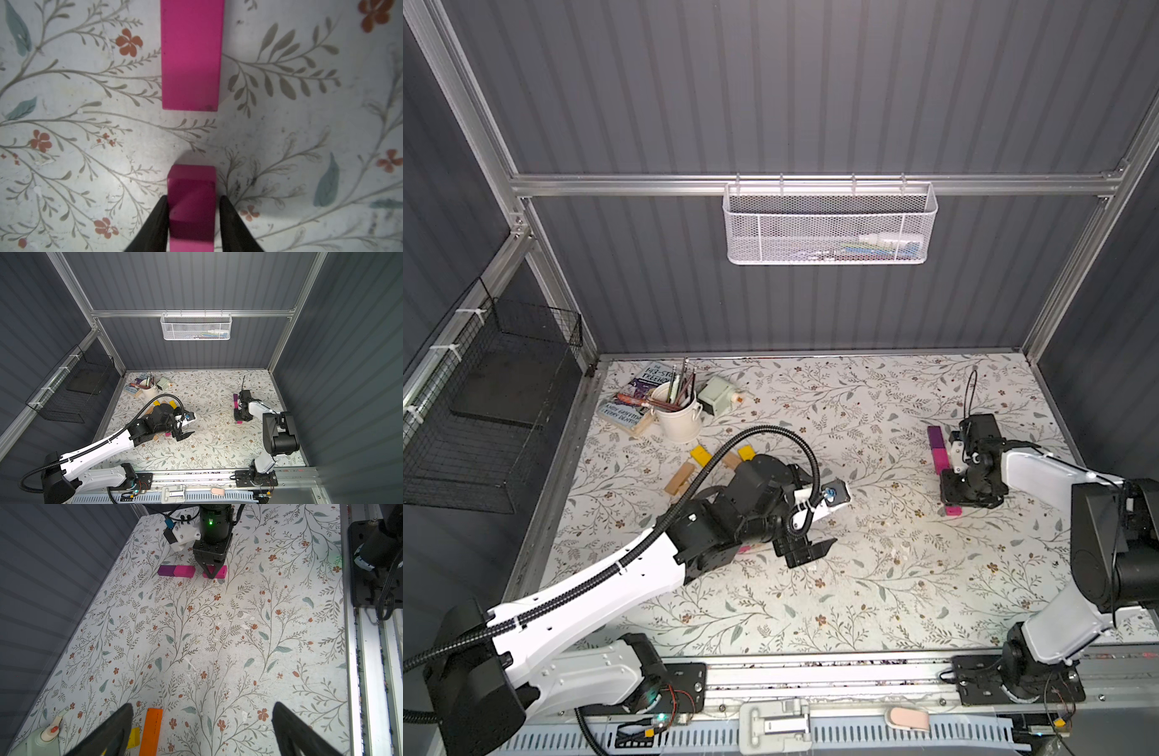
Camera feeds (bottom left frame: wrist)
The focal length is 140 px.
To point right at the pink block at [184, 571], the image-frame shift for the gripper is up.
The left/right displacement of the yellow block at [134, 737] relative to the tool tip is 13 centimetres left.
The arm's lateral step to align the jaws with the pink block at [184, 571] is 5 centimetres left.
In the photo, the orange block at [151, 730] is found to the left of the gripper.
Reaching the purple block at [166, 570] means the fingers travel 10 centimetres left, 4 centimetres up and 39 centimetres forward.
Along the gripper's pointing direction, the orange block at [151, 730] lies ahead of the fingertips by 10 centimetres.
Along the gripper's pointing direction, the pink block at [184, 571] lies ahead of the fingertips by 36 centimetres.
